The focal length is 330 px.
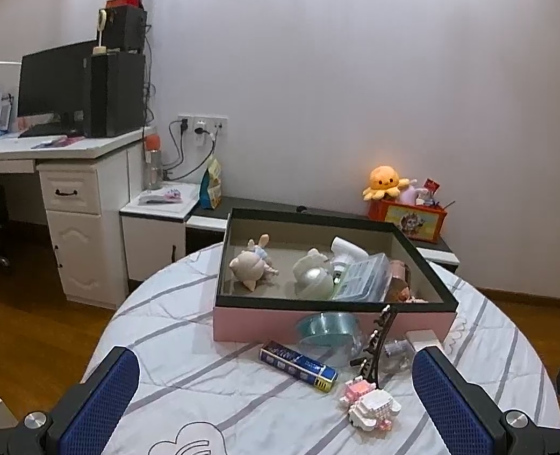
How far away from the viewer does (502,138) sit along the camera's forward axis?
141.4 cm

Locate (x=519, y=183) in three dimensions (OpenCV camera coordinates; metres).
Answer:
(1.338, -0.271, 1.492)

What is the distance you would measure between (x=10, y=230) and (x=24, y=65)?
1.156 metres

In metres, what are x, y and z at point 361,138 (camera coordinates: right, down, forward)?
(0.383, -0.421, 1.494)

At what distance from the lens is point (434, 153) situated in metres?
1.487

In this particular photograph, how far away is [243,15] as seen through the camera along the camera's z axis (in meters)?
1.290

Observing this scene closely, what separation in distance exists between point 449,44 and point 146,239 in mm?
1672

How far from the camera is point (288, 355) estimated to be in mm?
309

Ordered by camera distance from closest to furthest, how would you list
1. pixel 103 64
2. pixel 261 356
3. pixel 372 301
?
pixel 261 356 → pixel 372 301 → pixel 103 64

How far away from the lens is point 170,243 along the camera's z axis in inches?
52.47

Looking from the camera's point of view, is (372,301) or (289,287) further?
(289,287)

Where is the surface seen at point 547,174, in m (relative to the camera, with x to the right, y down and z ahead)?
(1.559, -0.344, 1.447)

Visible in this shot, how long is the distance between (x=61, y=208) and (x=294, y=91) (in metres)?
1.120

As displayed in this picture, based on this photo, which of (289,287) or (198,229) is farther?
(198,229)

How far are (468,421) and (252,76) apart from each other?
1546mm

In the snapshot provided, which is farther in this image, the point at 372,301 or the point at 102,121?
the point at 102,121

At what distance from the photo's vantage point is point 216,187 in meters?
1.477

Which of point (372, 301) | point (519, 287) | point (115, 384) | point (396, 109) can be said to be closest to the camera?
point (115, 384)

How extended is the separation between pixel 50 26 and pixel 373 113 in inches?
72.32

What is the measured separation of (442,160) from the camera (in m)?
1.496

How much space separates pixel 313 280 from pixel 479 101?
1.542 metres

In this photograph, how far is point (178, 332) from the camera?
1.087ft

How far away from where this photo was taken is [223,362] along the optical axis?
0.992ft
